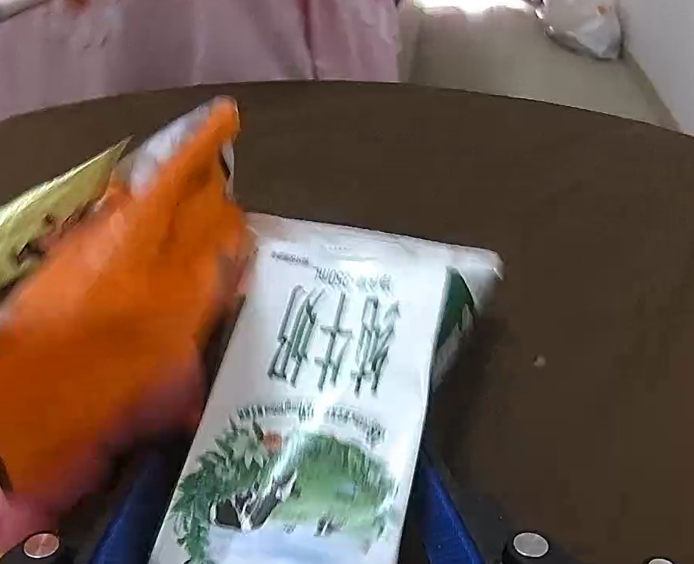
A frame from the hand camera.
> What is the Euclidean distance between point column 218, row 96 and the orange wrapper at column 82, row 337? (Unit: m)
0.220 metres
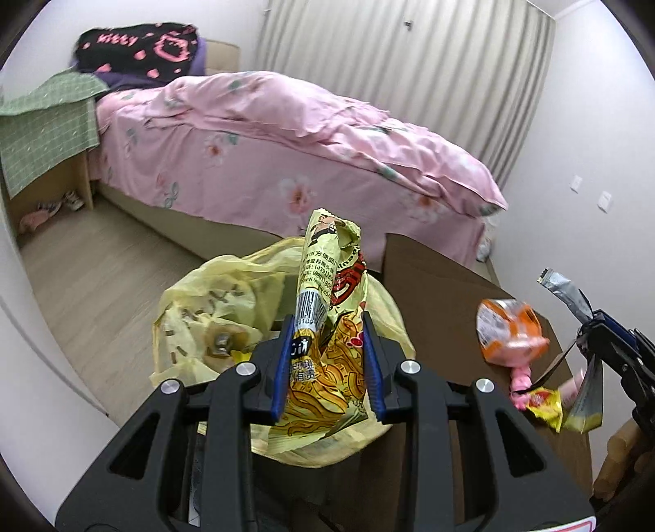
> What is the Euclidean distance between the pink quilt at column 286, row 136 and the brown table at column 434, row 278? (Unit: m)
0.457 metres
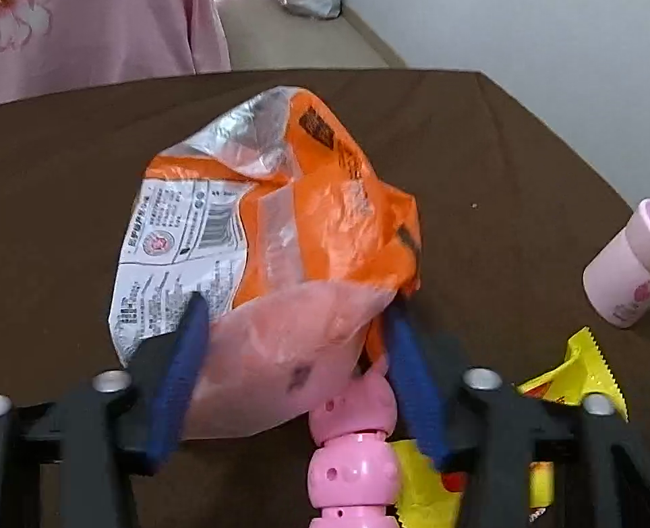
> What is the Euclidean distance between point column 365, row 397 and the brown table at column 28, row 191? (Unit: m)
0.205 metres
